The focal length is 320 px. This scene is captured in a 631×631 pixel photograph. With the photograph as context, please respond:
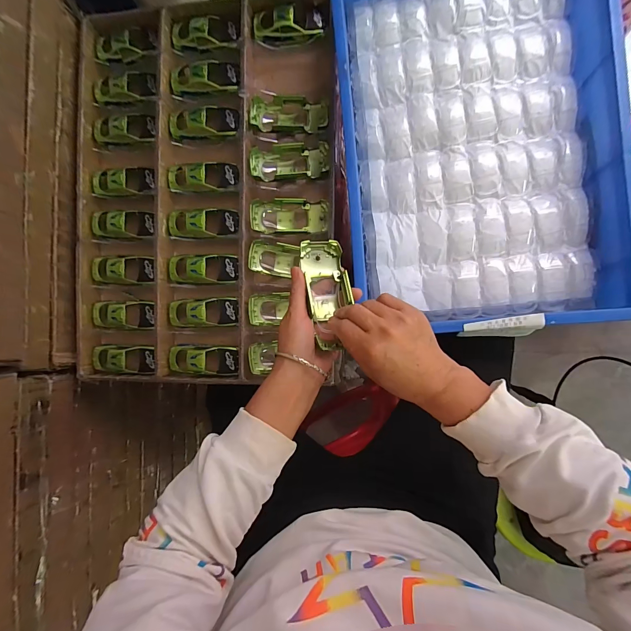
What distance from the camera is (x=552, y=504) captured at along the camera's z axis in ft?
0.811

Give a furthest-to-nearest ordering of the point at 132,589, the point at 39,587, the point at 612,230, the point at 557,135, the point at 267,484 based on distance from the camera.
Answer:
the point at 39,587
the point at 557,135
the point at 612,230
the point at 267,484
the point at 132,589

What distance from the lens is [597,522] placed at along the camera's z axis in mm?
227

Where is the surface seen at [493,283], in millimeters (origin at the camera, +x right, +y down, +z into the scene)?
(258, -44, 456)

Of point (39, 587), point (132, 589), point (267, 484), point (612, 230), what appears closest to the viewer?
point (132, 589)

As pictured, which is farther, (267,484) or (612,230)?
(612,230)

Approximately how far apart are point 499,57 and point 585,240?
0.966ft

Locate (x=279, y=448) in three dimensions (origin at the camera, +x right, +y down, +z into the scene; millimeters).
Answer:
(-36, 139, 327)

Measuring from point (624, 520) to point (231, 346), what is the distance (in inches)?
21.07

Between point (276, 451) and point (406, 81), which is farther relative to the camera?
point (406, 81)

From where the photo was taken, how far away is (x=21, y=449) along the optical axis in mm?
505

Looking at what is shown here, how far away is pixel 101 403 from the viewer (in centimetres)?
69.0

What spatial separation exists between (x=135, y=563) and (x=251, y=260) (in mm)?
410

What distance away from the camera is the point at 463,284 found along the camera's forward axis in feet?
1.516

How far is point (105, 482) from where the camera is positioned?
66.1 cm

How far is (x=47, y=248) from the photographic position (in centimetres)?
56.6

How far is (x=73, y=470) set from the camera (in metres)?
0.584

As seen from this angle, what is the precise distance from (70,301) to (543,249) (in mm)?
784

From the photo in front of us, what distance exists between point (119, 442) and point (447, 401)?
0.716m

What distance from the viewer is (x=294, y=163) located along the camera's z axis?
0.580m

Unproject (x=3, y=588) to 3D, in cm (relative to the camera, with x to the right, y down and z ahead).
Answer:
(-45.7, 40.4, 47.3)

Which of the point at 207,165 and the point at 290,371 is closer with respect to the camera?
the point at 290,371

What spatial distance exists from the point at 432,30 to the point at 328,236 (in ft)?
1.137
